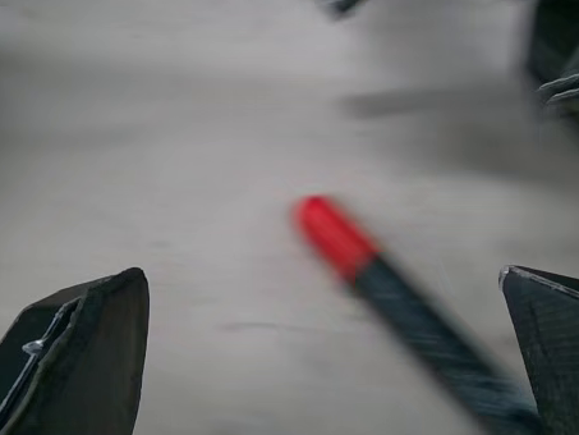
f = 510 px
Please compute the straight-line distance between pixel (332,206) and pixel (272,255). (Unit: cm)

~2.8 cm

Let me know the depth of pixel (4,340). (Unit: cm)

~6.4 cm

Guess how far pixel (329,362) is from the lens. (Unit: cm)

~16.5 cm

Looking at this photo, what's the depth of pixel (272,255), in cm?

~18.2 cm

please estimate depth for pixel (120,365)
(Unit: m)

~0.080 m

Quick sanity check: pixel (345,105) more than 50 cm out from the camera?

nope

